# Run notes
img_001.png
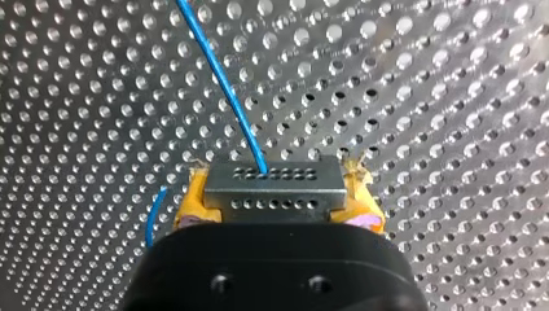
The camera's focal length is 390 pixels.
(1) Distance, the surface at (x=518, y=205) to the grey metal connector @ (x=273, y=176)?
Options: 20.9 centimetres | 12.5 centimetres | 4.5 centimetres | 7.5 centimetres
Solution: 20.9 centimetres
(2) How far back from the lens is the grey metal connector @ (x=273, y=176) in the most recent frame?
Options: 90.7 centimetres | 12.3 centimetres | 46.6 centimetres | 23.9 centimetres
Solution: 12.3 centimetres
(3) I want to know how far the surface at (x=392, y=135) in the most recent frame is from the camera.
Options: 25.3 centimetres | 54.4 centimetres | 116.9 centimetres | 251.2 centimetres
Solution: 25.3 centimetres
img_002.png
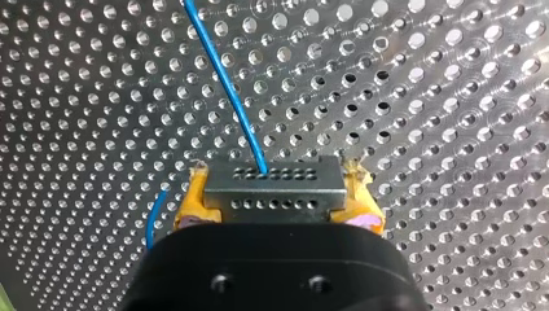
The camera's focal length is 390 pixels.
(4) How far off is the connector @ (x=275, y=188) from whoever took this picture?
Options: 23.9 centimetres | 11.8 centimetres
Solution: 11.8 centimetres
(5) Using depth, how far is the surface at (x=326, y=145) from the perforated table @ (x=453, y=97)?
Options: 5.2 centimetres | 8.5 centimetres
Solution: 8.5 centimetres
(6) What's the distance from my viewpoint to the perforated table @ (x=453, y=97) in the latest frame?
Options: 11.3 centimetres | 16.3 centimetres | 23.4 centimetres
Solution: 23.4 centimetres
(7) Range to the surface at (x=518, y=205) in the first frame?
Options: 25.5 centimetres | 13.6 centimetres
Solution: 25.5 centimetres
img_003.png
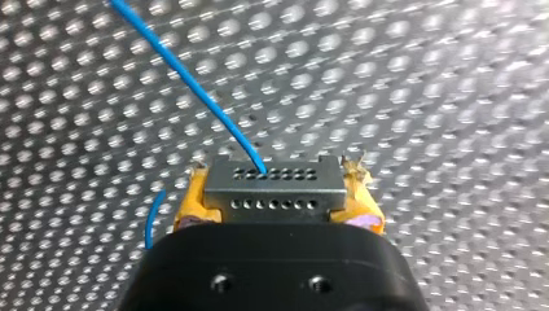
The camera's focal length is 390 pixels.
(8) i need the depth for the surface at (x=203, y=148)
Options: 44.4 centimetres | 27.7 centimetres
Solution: 27.7 centimetres
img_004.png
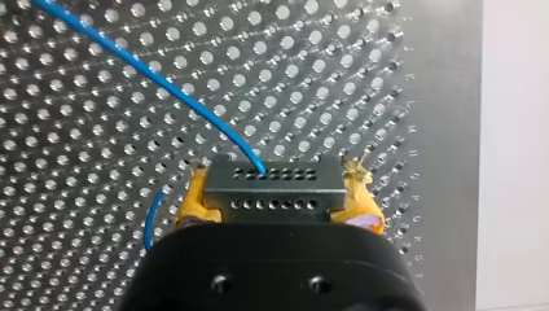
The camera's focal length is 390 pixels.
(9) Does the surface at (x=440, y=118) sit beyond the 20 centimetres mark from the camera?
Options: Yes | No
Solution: Yes
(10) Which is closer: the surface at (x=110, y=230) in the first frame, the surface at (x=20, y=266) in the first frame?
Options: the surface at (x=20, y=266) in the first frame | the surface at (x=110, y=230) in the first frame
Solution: the surface at (x=110, y=230) in the first frame
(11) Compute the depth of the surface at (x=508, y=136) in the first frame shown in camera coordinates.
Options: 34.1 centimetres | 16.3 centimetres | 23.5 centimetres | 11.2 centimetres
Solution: 23.5 centimetres
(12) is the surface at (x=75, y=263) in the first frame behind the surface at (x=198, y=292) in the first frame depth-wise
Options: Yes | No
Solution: Yes
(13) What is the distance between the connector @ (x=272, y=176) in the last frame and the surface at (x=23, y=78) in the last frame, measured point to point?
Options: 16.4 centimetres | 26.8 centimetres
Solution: 26.8 centimetres
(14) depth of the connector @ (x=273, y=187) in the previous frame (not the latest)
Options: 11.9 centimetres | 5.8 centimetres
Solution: 11.9 centimetres
